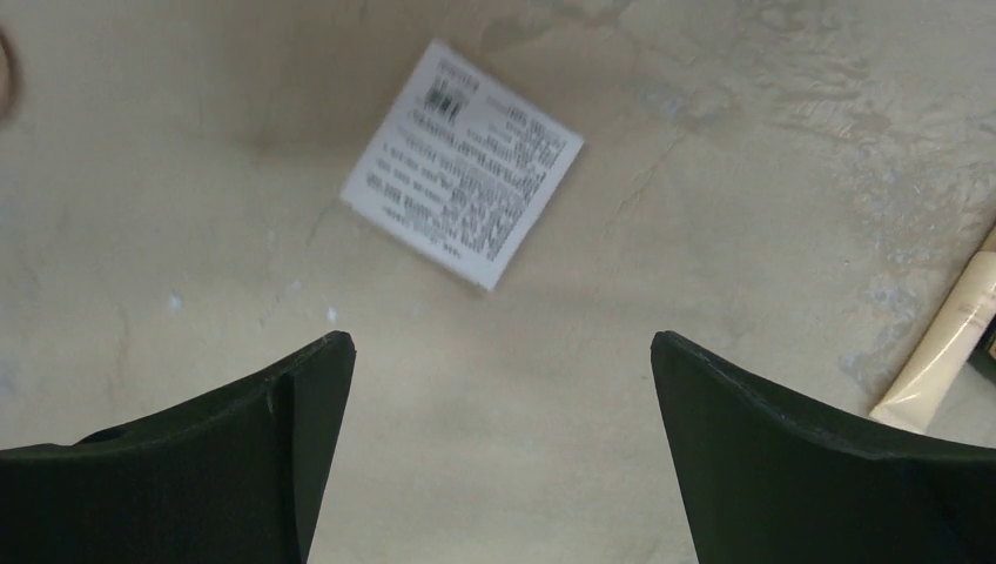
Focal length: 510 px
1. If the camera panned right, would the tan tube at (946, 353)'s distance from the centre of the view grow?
No
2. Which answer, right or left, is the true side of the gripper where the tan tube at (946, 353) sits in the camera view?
Right
